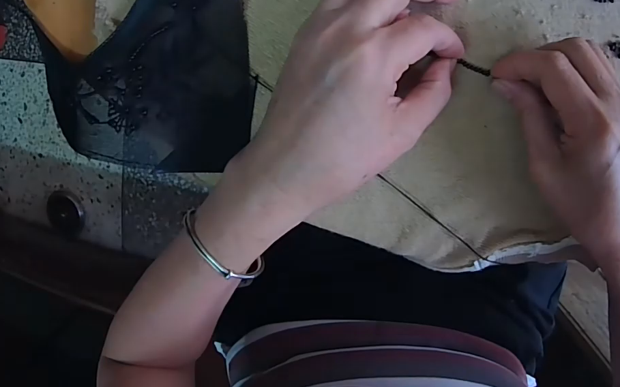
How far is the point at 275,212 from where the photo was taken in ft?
0.67

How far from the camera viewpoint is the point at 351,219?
25.4 cm

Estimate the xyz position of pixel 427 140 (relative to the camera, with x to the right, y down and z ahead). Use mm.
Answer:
(69, -31, 238)

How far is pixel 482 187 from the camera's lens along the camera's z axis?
0.24 meters

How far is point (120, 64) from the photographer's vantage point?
0.700ft

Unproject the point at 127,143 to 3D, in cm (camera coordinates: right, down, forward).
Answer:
(-10.4, -2.7, 22.1)

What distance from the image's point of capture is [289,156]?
0.627ft

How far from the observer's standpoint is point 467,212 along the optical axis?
245 mm

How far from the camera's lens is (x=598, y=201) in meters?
0.18

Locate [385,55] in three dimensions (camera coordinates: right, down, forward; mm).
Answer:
(32, -58, 168)

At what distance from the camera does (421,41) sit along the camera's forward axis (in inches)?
6.97

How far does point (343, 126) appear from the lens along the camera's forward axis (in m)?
0.18
